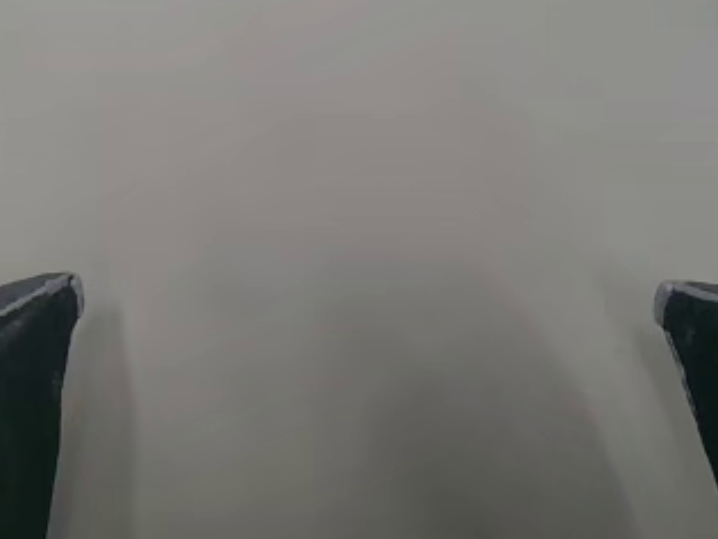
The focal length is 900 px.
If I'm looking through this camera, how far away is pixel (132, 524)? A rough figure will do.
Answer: about 10 centimeters
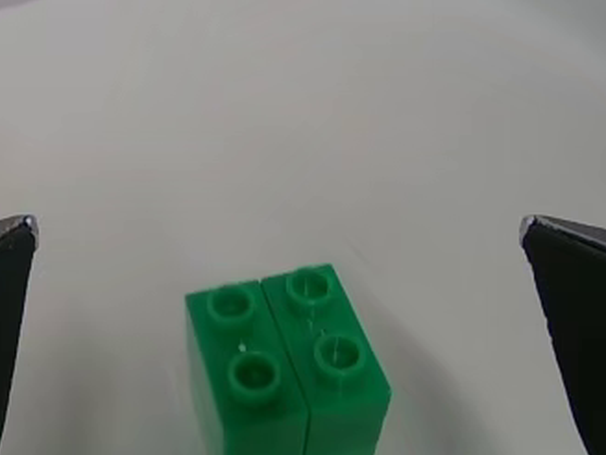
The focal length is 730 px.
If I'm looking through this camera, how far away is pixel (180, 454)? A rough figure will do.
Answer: about 15 centimeters
